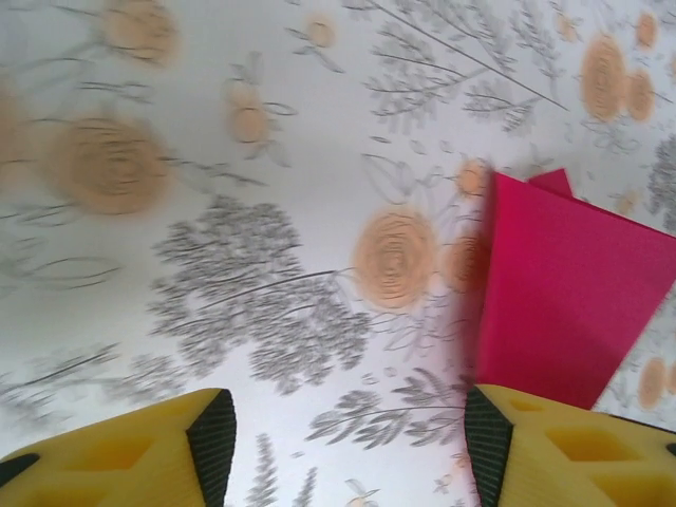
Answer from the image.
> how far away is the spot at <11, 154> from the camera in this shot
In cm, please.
About 10.4 cm
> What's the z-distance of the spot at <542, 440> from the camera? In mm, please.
About 65 mm
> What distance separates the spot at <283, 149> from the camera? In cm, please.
About 14.0 cm
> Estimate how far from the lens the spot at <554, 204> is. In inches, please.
About 7.6 in
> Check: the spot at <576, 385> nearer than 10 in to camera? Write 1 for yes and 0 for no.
1
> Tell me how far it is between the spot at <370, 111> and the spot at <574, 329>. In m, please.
About 0.143 m
